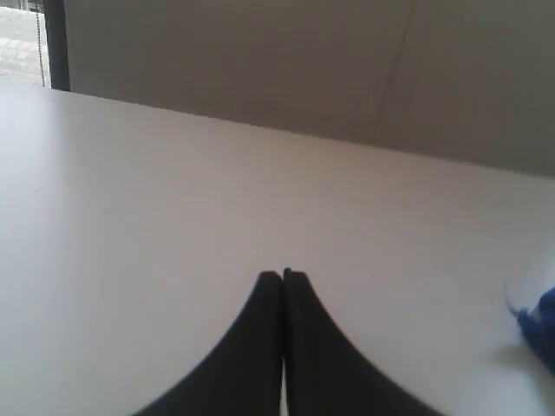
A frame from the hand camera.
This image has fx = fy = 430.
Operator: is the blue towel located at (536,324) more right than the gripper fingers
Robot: yes
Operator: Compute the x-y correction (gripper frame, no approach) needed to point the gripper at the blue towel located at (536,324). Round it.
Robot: right: 0.24 meters; down: 0.18 meters
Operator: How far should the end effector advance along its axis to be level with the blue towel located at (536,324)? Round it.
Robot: about 0.23 meters
